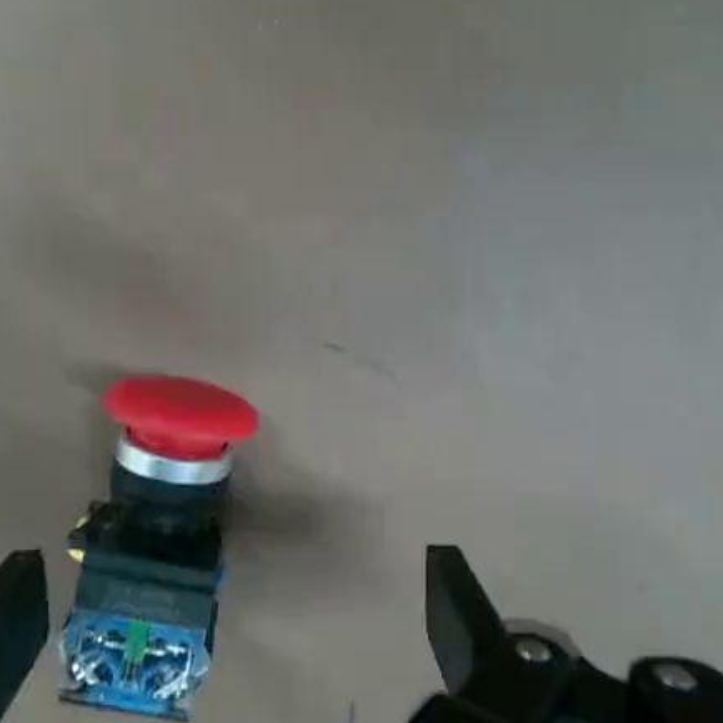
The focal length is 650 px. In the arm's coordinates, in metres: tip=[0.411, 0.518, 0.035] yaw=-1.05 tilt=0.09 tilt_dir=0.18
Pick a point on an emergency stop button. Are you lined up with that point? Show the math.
Emergency stop button: pixel (157, 538)
Going straight down, the gripper lands at: (243, 523)
Offset right in the picture ≈ -0.019 m
Offset up in the picture ≈ 0.005 m (measured in the arm's xy plane; from this camera angle, the point appears below the landing spot)
Picture right, in the arm's axes = (cos(yaw), sin(yaw)) = (cos(-1.05), sin(-1.05)) = (0.498, -0.867)
Picture up, in the arm's axes = (-sin(yaw), cos(yaw)) = (0.867, 0.498)
Move = offset right * picture right + offset up * picture up = -0.019 * (0.498, -0.867) + 0.005 * (0.867, 0.498) = (-0.005, 0.019) m
New position = tip + move = (0.411, 0.518) + (-0.005, 0.019) = (0.406, 0.537) m
Length of the move = sqrt((-0.005)^2 + 0.019^2) = 0.01965 m
Lined up (within 0.02 m)? 0.01965 < 0.02, so yes
